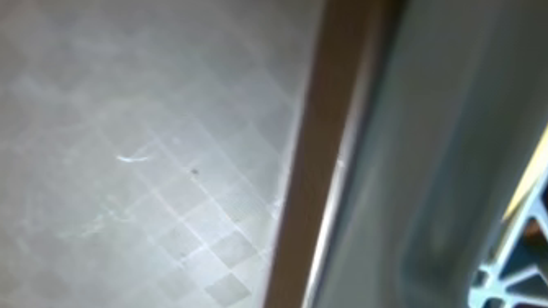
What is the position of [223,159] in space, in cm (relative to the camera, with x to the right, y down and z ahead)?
(-1.5, 0.2, 15.7)

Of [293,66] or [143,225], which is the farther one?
[143,225]

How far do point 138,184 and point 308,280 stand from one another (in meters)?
0.060

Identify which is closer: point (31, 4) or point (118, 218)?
point (31, 4)

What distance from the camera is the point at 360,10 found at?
0.451 ft

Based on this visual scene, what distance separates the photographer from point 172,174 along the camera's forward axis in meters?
0.159

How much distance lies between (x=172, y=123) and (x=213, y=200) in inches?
1.08

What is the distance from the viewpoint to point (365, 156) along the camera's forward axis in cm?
14.1

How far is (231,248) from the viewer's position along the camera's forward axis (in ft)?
0.559

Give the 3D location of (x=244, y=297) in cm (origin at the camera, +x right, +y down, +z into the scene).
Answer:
(-1.0, 4.9, 17.9)

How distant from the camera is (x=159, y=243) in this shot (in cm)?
17.0

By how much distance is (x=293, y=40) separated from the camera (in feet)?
0.467

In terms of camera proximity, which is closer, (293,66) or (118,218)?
(293,66)

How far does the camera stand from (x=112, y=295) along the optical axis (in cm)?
18.0

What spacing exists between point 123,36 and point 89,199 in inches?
2.09

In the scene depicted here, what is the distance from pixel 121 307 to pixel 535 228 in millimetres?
137

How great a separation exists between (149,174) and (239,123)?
0.032m

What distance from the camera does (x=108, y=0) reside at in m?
0.138

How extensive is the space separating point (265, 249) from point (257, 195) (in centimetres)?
2.0

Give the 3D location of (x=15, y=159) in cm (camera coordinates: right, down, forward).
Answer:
(-7.9, 0.2, 15.8)

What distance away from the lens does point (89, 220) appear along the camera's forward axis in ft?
0.547
